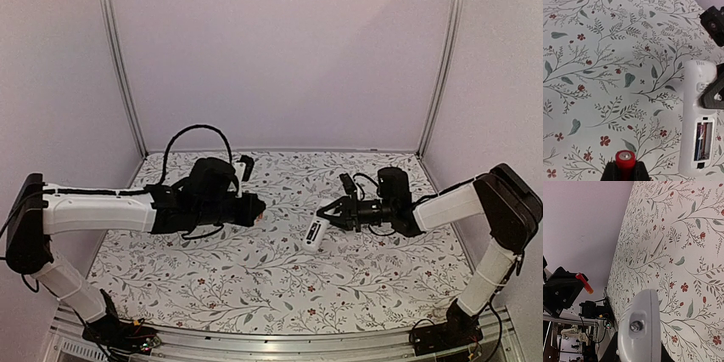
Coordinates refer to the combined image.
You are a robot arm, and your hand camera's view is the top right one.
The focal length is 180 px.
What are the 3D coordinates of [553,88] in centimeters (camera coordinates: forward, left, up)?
(26.8, 12.6, 0.3)

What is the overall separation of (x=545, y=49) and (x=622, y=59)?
147 mm

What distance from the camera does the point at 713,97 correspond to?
193mm

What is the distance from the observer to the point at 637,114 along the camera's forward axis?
30.7cm

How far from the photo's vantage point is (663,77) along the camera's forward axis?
0.365 metres

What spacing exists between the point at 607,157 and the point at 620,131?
48mm

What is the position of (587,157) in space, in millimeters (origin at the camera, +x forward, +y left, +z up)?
(244, 65, -98)

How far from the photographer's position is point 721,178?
1.026ft

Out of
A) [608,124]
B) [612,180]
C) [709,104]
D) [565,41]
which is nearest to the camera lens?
[612,180]

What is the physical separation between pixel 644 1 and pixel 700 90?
0.373m

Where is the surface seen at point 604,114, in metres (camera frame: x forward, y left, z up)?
(0.283, 0.046, -0.038)

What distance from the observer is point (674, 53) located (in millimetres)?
411

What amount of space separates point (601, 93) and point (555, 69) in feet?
0.286

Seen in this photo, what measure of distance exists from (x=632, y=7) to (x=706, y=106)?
348 millimetres

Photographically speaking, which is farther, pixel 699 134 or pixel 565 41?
pixel 565 41

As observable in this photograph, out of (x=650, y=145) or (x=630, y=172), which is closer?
(x=630, y=172)

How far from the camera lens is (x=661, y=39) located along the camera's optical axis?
1.367ft

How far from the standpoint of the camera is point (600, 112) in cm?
28.2

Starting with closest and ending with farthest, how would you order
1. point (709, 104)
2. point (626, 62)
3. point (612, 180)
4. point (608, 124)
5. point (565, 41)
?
1. point (612, 180)
2. point (709, 104)
3. point (608, 124)
4. point (565, 41)
5. point (626, 62)

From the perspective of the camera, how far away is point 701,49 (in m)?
0.466

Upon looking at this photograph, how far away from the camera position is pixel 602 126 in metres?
0.273

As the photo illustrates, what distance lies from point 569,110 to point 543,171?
0.101 meters

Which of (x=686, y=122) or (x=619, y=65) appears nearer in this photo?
(x=686, y=122)
